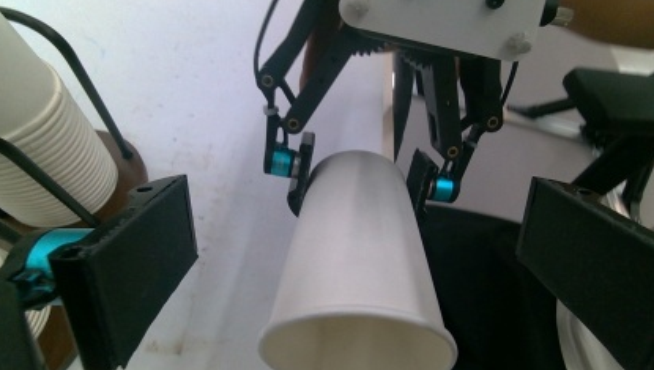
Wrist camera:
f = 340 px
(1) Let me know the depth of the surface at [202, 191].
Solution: 29.3 centimeters
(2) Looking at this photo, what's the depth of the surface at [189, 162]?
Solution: 30.5 centimeters
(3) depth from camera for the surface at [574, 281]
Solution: 7.8 centimeters
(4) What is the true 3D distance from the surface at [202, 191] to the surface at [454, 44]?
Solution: 23.3 centimeters
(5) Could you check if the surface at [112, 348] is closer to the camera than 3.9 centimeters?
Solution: No
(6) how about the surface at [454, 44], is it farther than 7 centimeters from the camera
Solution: Yes
